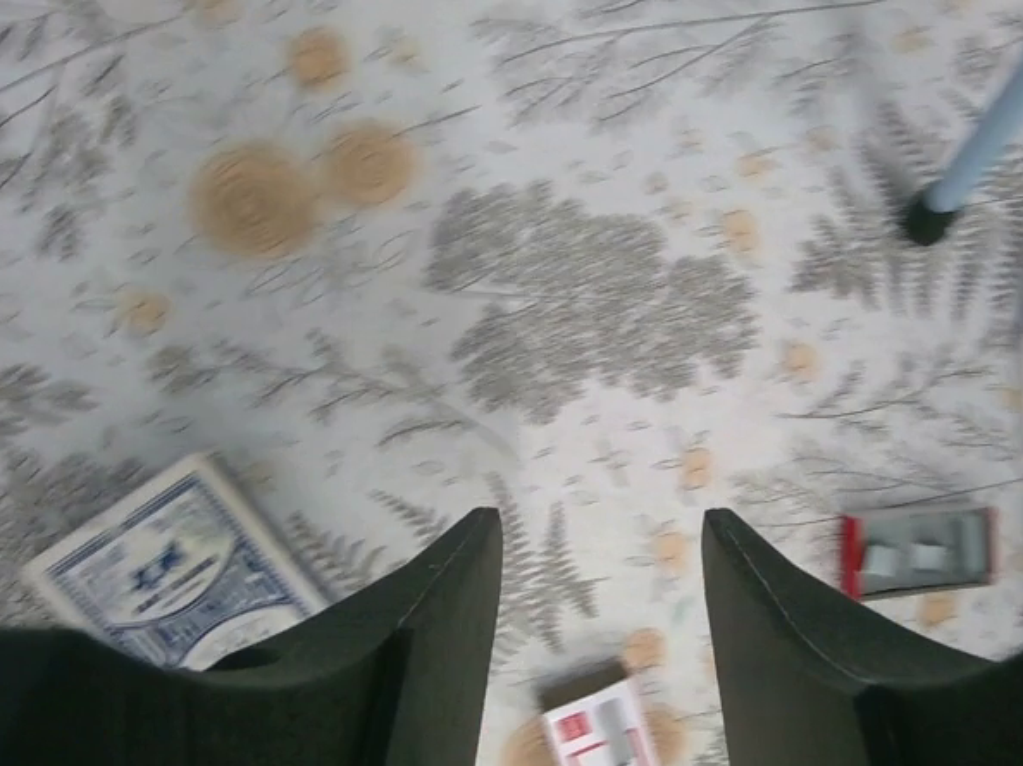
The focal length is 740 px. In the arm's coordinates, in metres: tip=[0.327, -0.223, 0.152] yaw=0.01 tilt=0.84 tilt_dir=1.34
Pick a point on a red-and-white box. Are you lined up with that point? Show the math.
Red-and-white box: at (595, 727)
Where the gripper would land if it went straight down: (516, 446)
Error right in the picture ≈ 0.028 m
Error up in the picture ≈ -0.107 m
Picture right, in the arm's axes = (cos(yaw), sin(yaw)) = (cos(0.01), sin(0.01)) = (1.000, 0.010)
Picture up, in the arm's axes = (-sin(yaw), cos(yaw)) = (-0.010, 1.000)
Move = error right * picture right + error up * picture up = 0.028 * (1.000, 0.010) + (-0.107) * (-0.010, 1.000) = (0.029, -0.107) m
New position = tip + move = (0.327, -0.223) + (0.029, -0.107) = (0.356, -0.330) m
Length of the move = sqrt(0.029^2 + (-0.107)^2) = 0.111 m
Lined up (within 0.02 m)? 0.111 >= 0.02, so no
